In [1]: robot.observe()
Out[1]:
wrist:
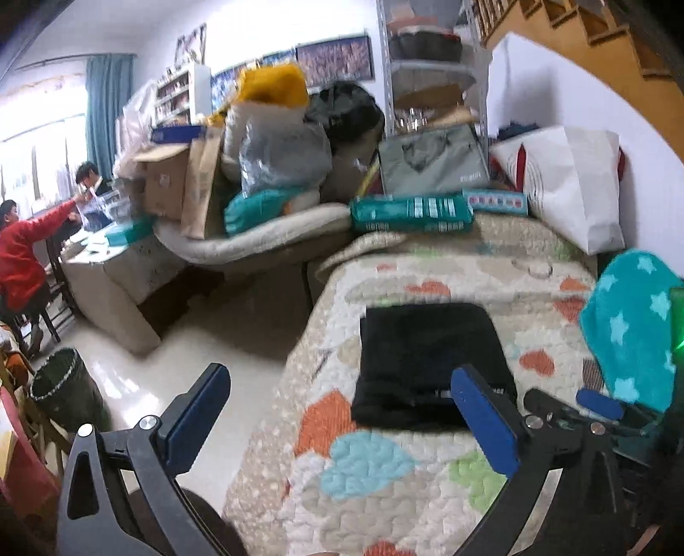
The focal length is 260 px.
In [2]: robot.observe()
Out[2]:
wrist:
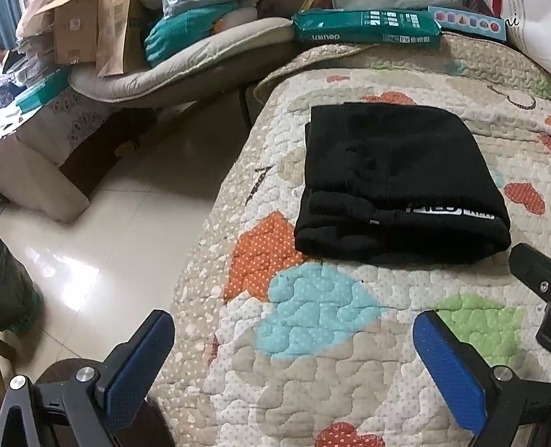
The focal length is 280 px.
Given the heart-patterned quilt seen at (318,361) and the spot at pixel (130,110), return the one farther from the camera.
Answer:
The spot at pixel (130,110).
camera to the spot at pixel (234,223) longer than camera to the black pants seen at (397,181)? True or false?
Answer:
True.
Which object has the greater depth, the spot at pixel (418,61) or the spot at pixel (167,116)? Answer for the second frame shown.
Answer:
The spot at pixel (167,116).
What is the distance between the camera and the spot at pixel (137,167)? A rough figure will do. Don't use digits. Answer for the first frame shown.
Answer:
Seven hundred twenty millimetres.
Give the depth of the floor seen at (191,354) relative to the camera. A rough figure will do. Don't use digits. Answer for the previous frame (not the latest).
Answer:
Nine hundred one millimetres.
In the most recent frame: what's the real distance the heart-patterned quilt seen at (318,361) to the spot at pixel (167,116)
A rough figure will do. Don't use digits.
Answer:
One thousand three hundred ninety-two millimetres.
